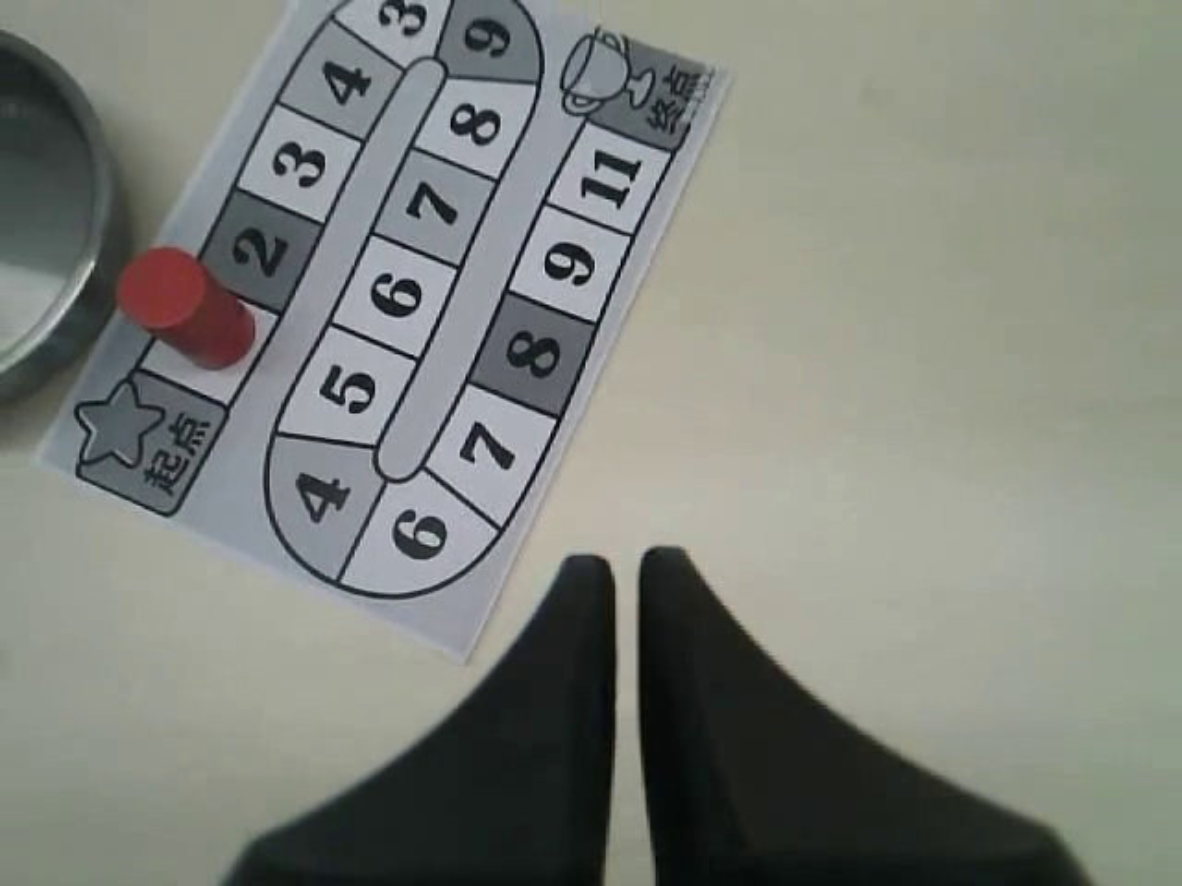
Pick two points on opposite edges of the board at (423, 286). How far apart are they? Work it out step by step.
Actual size ≈ 21.0 cm
Edge pixels: (191, 181), (601, 368)
Apparent size = √((601 − 191)² + (368 − 181)²) = 451 px
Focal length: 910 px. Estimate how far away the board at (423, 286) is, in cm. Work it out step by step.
Distance = focal length × actual size / apparent size = 910 × 21.0 / 451 = 42.4 cm
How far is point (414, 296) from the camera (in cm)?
41.3
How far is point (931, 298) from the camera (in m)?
0.41
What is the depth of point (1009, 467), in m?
0.39
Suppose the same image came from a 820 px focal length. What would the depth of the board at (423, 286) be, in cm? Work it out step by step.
Distance = focal length × actual size / apparent size = 820 × 21.0 / 451 = 38.2 cm
